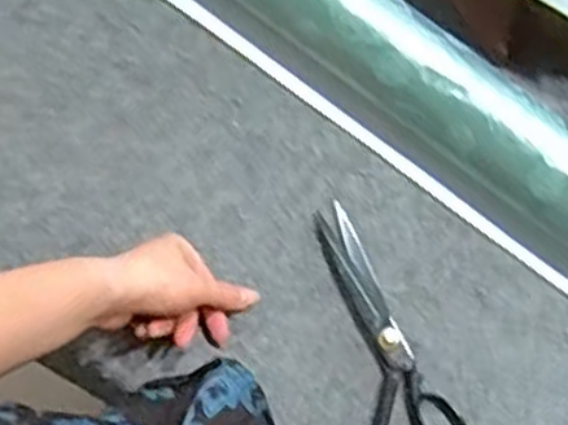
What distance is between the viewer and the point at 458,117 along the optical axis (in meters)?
0.665

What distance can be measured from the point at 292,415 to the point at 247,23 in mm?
316

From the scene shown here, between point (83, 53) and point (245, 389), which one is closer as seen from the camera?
point (245, 389)

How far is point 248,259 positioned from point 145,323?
105 mm

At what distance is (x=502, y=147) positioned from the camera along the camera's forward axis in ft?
2.175

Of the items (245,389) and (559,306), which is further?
(559,306)

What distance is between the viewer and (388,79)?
2.238ft

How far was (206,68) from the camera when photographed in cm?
74.5

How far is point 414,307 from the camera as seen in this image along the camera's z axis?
0.703 m

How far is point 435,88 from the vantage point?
0.666 m

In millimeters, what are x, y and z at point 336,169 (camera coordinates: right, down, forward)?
(43, -35, 724)

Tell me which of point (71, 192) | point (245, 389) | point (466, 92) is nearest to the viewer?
point (245, 389)

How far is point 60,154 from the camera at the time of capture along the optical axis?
73.7 centimetres

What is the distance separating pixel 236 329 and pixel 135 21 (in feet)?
0.881

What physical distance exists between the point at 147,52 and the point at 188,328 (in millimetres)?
236

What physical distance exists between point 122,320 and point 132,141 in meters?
0.165

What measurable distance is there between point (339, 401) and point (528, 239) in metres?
0.198

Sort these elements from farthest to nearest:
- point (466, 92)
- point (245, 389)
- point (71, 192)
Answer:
1. point (71, 192)
2. point (466, 92)
3. point (245, 389)

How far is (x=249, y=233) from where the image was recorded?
2.366 feet

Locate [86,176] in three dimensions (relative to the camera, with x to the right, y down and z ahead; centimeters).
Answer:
(-15.9, -2.8, 73.4)

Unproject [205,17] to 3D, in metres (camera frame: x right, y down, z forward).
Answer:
(-0.063, -0.160, 0.746)

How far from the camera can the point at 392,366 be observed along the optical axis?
0.687 metres
